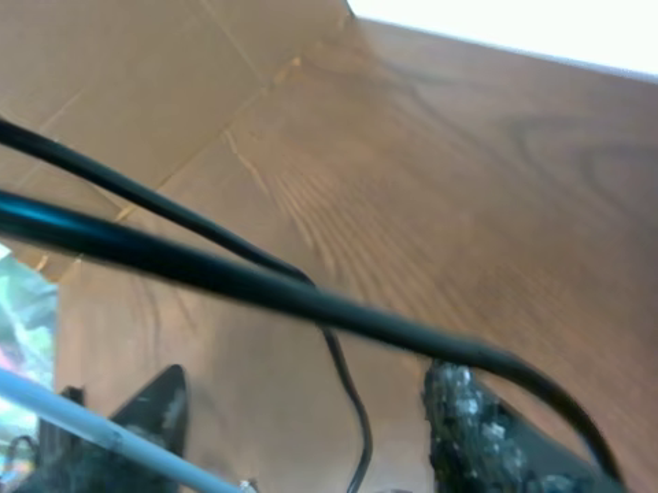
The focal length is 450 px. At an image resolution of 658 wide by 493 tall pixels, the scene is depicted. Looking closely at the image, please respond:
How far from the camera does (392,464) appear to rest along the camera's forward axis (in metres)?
0.346

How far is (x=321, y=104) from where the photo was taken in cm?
72.3

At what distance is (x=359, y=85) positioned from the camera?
0.698 metres

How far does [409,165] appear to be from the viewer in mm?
533

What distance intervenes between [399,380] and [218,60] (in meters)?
0.687

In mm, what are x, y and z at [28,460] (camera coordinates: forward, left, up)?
(524, 373, -267)

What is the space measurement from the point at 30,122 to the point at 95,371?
0.449 m

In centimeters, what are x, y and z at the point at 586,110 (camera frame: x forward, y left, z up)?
(44.6, -24.9, 13.3)

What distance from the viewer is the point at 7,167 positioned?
0.750 meters

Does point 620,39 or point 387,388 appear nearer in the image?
point 387,388

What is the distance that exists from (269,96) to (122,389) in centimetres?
57.7

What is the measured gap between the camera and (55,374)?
67.9cm

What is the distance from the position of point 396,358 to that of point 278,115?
1.739 ft

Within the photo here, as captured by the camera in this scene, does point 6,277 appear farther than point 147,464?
Yes

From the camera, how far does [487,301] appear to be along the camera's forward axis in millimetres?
384

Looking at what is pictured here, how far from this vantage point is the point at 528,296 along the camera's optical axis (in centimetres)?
37.0

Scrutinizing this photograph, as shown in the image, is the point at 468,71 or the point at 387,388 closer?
the point at 387,388
